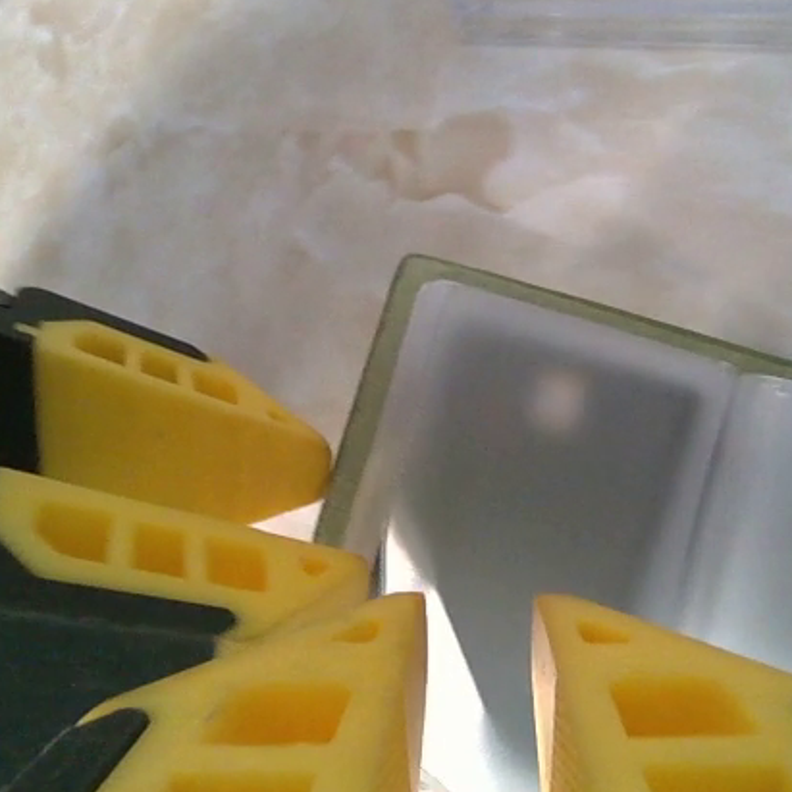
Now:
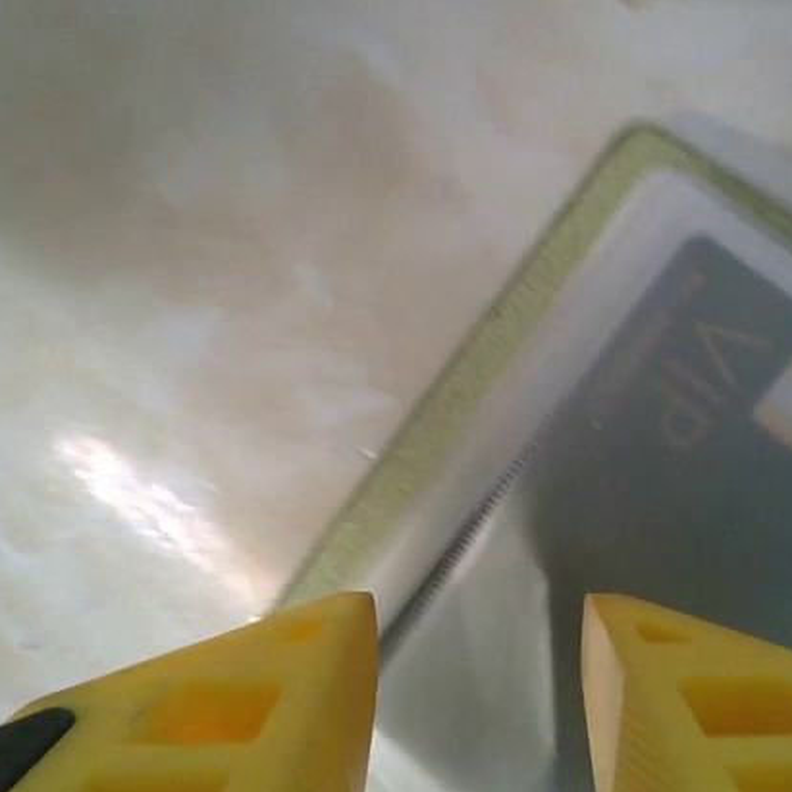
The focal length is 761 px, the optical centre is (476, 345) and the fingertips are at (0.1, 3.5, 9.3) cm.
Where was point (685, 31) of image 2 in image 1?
[530, 214]
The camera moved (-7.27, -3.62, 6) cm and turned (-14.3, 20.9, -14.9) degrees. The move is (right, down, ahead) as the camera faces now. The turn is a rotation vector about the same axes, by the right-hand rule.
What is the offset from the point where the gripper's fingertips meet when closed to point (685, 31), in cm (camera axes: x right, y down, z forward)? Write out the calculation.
Same point in image 1: (530, 214)
Lens distortion: small
With the camera's turn undone = (530, 214) rotated by (14.3, -20.9, 14.9) degrees = (304, -21)
Disparity in x = 304 − 685 = -381 px
Pixels from centre = 304 − 476 = -172 px
Depth = (focal length × move right − pixels from centre × move ahead) ÷ disparity = (761 × (-7.27) − (-172) × 6) ÷ (-381) = (-5532.47 − (-1032)) ÷ (-381) = -4500.47 ÷ (-381) = 11.8 cm
Right of the camera = (x − centre x) × depth ÷ focal length = (685 − 476) × 11.8 ÷ 761 = 3.2 cm
Down from the camera = (y − centre y) × depth ÷ focal length = (31 − 345) × 11.8 ÷ 761 = -4.9 cm
Offset = (right, down, depth) − fingertips = (3.2, -4.9, 11.8) − (0.1, 3.5, 9.3) = (3.1, -8.4, 2.5) cm
Between the fingers? no
